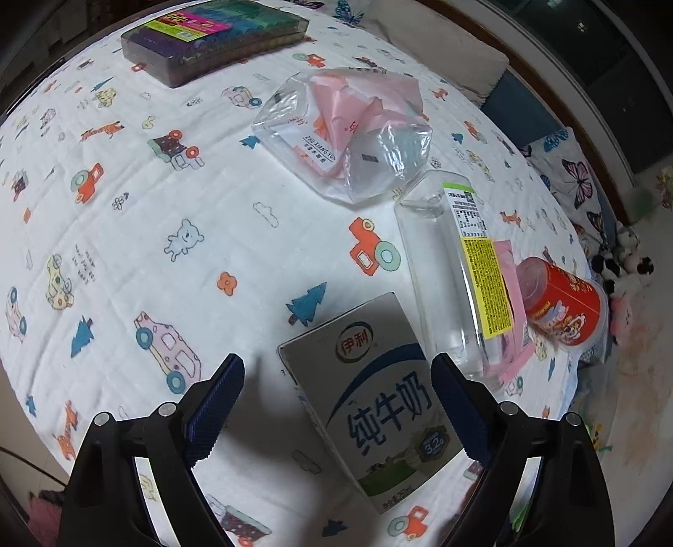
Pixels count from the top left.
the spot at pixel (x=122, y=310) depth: 118 mm
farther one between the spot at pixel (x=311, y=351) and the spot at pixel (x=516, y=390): the spot at pixel (x=516, y=390)
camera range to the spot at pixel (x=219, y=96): 178 mm
